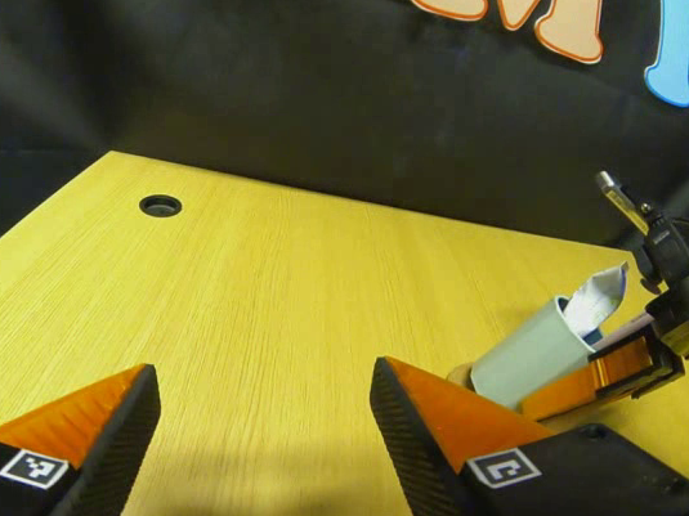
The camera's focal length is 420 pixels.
Checking: how far is the pale cup located at (527, 353) from the point at (331, 463) in millimeters?
179 mm.
Which would the camera see as farther away: the wooden desk located at (245, 290) or the pale cup located at (527, 353)?
The wooden desk.
Depth estimate for the point at (331, 463), please. Measure in millimeters.
279 mm.
is the point at (309, 135) more distant from the lens than the point at (137, 319)
Yes.
Next, the distance between the point at (263, 99) and the wooden desk located at (245, 290). Measure in millimeters.
292 mm.
